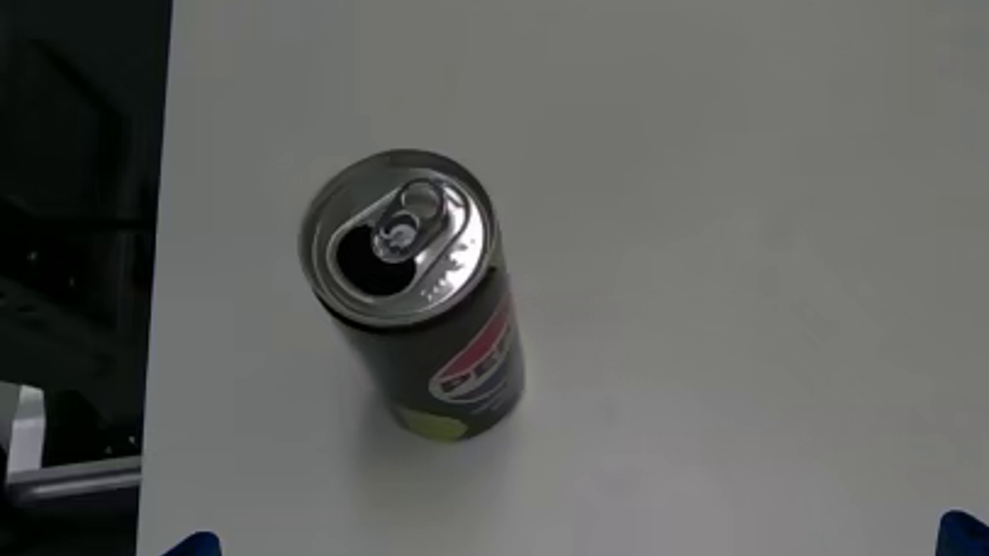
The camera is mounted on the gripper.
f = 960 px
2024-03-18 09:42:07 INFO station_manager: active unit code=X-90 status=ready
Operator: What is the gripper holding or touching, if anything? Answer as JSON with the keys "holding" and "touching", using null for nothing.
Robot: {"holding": null, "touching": null}
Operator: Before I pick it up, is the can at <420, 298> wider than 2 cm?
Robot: Yep.
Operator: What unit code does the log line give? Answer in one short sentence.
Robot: The unit code in the log line is X-90.
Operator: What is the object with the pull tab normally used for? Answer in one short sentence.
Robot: It is normally used to hold a drink.
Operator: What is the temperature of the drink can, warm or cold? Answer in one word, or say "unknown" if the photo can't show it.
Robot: Unknown
